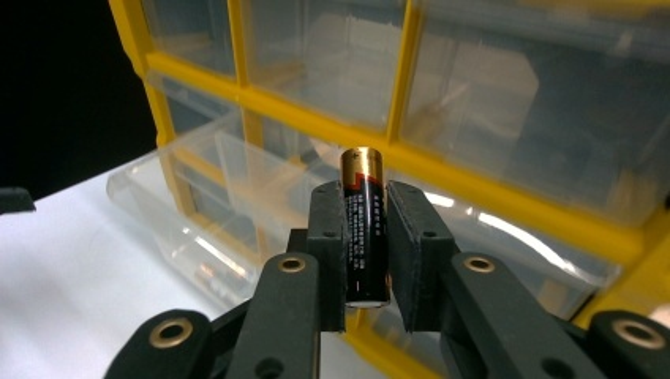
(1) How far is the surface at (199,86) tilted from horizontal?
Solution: 73 deg
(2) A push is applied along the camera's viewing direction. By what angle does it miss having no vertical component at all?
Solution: 38 deg
